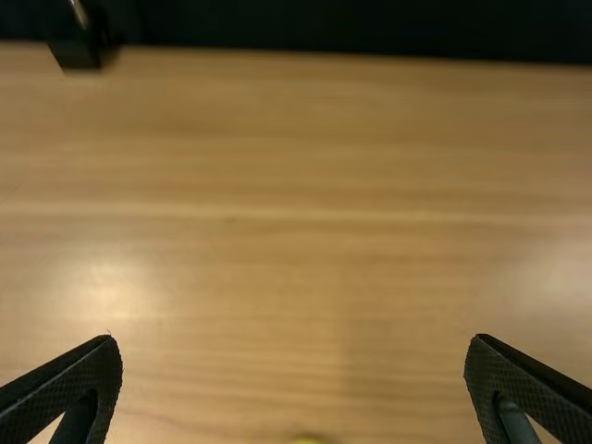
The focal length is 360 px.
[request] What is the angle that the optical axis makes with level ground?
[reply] 60°
